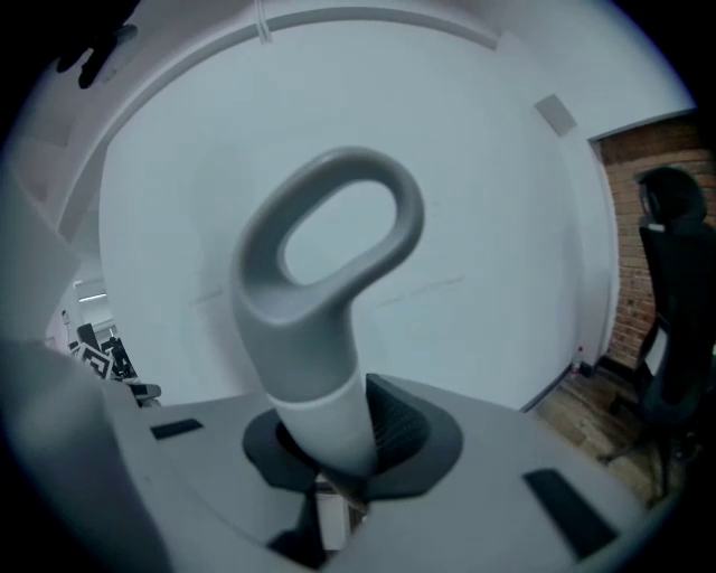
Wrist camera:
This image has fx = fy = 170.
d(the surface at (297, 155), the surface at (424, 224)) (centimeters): 35.4
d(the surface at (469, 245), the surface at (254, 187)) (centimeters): 57.1
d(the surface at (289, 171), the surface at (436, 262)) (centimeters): 42.5
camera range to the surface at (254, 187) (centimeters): 33.1
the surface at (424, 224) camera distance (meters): 0.384
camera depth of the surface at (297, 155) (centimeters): 32.8
